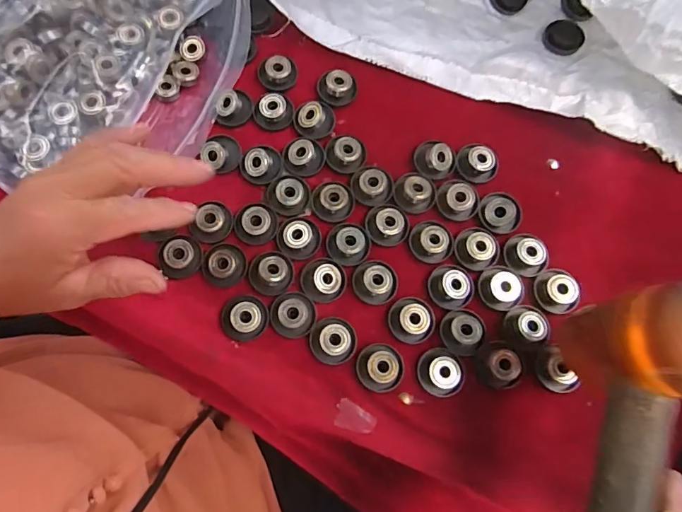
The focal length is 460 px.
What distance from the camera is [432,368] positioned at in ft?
1.07

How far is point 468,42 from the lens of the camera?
40.7 centimetres

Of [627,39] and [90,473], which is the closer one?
[90,473]

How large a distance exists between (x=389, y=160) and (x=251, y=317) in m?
0.17

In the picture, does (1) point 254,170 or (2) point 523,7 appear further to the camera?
(2) point 523,7

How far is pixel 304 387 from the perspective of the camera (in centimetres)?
32.7

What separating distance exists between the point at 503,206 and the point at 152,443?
323 mm

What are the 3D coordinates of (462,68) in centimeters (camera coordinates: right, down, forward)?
(10.1, -15.7, 39.5)

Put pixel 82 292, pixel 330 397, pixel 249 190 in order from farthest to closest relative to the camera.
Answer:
pixel 249 190 → pixel 330 397 → pixel 82 292

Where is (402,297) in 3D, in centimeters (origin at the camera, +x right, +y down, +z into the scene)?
(4.5, 3.1, 34.8)

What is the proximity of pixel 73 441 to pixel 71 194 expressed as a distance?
0.499 feet

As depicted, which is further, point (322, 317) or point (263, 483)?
point (263, 483)

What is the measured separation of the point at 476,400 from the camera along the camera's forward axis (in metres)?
0.33

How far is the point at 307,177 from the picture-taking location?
36.3 cm

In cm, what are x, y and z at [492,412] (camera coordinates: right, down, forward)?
(10.6, 11.0, 33.4)

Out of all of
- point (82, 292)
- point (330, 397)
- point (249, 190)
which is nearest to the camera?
point (82, 292)

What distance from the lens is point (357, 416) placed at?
1.053 ft

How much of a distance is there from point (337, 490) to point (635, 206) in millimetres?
344

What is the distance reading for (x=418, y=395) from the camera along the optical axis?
0.33 meters

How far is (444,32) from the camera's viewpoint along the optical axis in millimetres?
407

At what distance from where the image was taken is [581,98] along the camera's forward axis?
1.317ft

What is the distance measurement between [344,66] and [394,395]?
266 millimetres

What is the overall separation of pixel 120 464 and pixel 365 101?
1.064 ft
